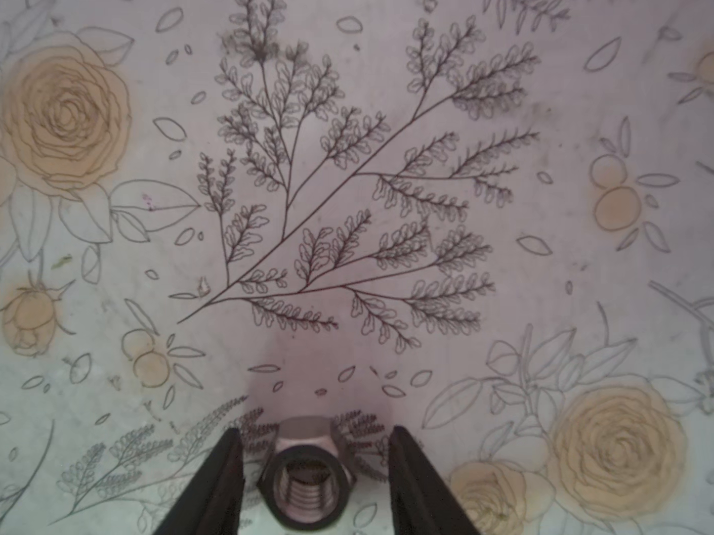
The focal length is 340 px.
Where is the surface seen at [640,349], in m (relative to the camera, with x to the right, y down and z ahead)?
(0.080, 0.022, 0.109)

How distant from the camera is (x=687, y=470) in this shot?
4.47 inches

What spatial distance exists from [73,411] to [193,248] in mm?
60

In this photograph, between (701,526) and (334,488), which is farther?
(701,526)

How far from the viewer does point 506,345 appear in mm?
105

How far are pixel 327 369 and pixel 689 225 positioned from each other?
0.11 metres

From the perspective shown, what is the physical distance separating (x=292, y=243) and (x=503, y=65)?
0.245ft

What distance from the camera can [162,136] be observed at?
90 mm

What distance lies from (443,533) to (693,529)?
10.0cm

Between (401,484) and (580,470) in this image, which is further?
(580,470)

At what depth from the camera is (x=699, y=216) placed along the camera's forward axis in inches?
4.23

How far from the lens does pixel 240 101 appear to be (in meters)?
0.09

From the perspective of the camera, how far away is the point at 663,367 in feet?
0.36

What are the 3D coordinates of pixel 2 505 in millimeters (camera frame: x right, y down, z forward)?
(-110, 69, 94)

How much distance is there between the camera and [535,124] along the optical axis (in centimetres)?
10.1

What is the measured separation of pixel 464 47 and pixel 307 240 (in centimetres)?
6.6

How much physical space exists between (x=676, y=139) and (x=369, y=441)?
0.12m

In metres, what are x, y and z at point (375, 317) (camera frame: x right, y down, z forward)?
(0.005, 0.013, 0.101)

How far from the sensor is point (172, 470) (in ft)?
0.32

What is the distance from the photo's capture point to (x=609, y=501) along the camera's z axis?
0.11 m
